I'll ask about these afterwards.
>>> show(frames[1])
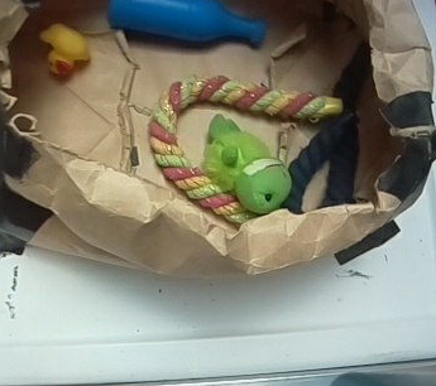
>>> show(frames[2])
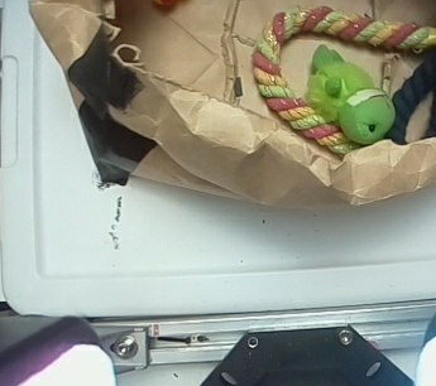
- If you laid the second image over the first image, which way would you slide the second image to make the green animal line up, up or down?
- down
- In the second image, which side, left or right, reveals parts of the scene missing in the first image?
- left
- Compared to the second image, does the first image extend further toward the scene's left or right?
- right
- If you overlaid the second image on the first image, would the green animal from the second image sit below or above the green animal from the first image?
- above
